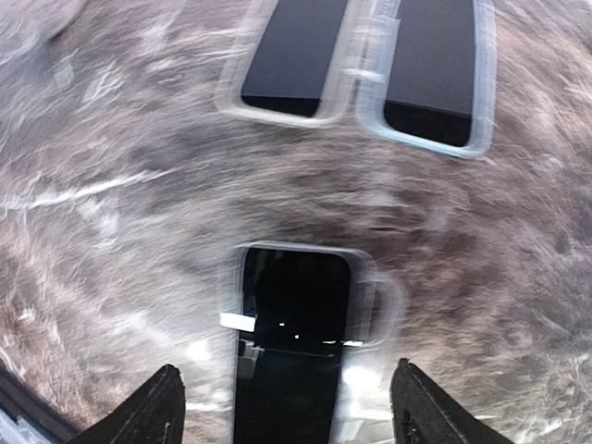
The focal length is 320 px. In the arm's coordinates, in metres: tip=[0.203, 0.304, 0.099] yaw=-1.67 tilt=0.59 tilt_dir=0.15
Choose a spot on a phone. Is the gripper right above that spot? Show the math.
Phone: at (292, 324)
Where the gripper would land: (313, 330)
Offset right in the image ≈ -0.012 m
Offset up in the image ≈ 0.003 m
Image right, in the arm's axes = (cos(yaw), sin(yaw)) = (cos(-1.67), sin(-1.67)) = (-0.099, -0.995)
Image up, in the arm's axes = (-sin(yaw), cos(yaw)) = (0.995, -0.099)
Move = offset right * image right + offset up * image up = -0.012 * (-0.099, -0.995) + 0.003 * (0.995, -0.099) = (0.004, 0.012) m
Target = tip + move = (0.203, 0.304) + (0.004, 0.012) = (0.207, 0.316) m
Length of the move = sqrt(0.004^2 + 0.012^2) = 0.013 m
Lined up (within 0.02 m)? 0.013 < 0.02, so yes
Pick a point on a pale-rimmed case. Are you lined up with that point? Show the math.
Pale-rimmed case: at (381, 46)
Where the gripper would land: (313, 330)
Offset right in the image ≈ 0.051 m
Offset up in the image ≈ 0.182 m
Image right, in the arm's axes = (cos(yaw), sin(yaw)) = (cos(-1.67), sin(-1.67)) = (-0.099, -0.995)
Image up, in the arm's axes = (-sin(yaw), cos(yaw)) = (0.995, -0.099)
Move = offset right * image right + offset up * image up = 0.051 * (-0.099, -0.995) + 0.182 * (0.995, -0.099) = (0.176, -0.069) m
Target = tip + move = (0.203, 0.304) + (0.176, -0.069) = (0.379, 0.235) m
Length of the move = sqrt(0.176^2 + (-0.069)^2) = 0.189 m
Lined up (within 0.02 m)? 0.189 >= 0.02, so no
